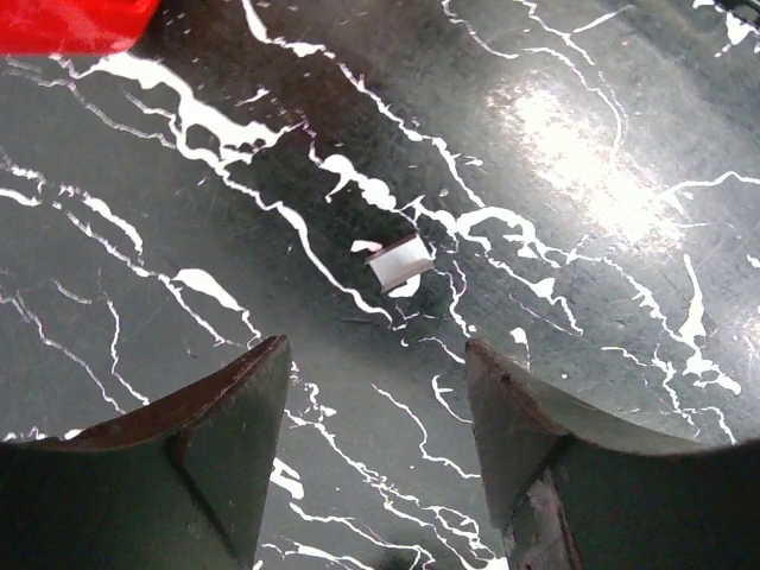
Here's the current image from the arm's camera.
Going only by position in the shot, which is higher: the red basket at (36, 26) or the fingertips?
The red basket at (36, 26) is higher in the shot.
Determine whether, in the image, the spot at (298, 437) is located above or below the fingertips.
In the image, the spot at (298, 437) is below the fingertips.
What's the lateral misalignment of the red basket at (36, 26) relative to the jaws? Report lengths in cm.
Looks like 7.5 centimeters left.
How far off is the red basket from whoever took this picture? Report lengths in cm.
It's about 10.3 centimeters away.
